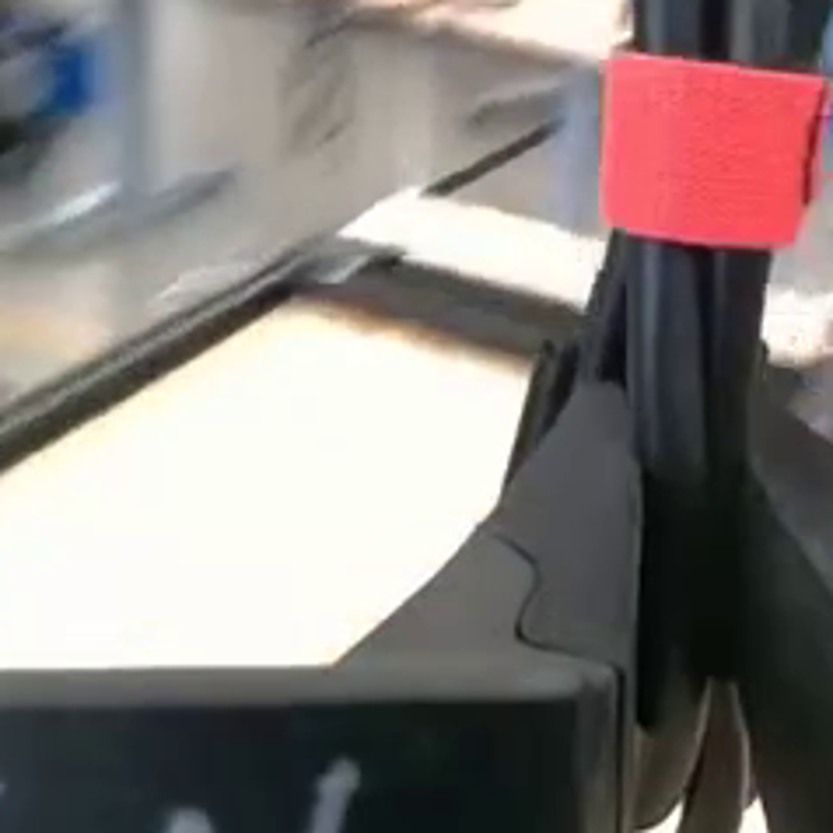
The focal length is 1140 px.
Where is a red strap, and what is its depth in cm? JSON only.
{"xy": [705, 120], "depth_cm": 7.7}
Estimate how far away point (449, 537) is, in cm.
47.8
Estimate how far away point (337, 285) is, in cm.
65.4
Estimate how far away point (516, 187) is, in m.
3.095
